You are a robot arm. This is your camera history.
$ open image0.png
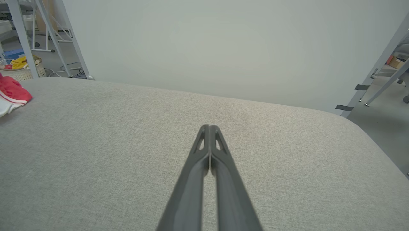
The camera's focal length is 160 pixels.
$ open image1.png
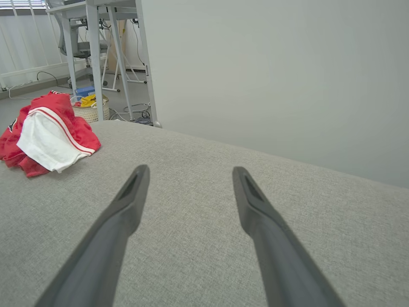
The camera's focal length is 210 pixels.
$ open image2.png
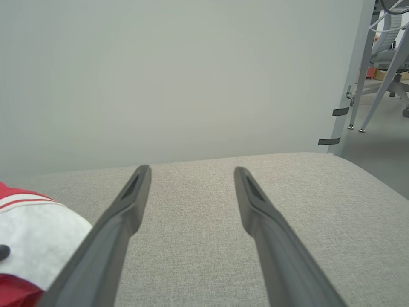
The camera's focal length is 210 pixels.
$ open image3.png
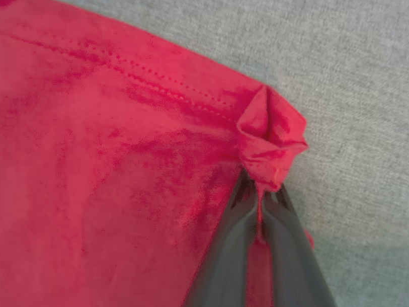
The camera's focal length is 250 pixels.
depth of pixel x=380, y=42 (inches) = 3
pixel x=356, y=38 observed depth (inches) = 3
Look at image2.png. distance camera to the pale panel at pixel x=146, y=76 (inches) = 22
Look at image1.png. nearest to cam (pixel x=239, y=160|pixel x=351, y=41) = pixel x=239, y=160
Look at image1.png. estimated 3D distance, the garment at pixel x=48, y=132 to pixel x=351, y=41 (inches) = 23
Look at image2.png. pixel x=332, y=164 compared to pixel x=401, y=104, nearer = pixel x=332, y=164
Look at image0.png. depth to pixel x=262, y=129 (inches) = 13
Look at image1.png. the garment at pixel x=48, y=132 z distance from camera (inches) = 12
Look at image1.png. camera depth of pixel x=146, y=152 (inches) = 15
